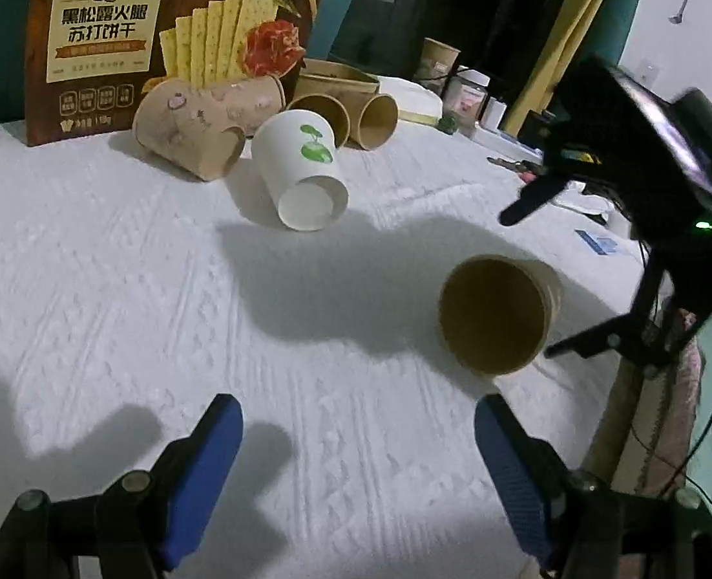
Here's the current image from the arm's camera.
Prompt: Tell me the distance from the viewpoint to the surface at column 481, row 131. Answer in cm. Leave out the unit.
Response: 65.7

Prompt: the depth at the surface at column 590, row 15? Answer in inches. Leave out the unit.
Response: 31.6

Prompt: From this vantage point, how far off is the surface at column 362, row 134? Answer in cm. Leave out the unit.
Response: 48.4

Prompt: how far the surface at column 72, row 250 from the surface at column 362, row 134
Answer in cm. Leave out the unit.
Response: 37.6

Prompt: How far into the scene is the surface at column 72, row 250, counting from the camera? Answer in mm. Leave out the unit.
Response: 210

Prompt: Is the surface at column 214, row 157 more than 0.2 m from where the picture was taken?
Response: Yes

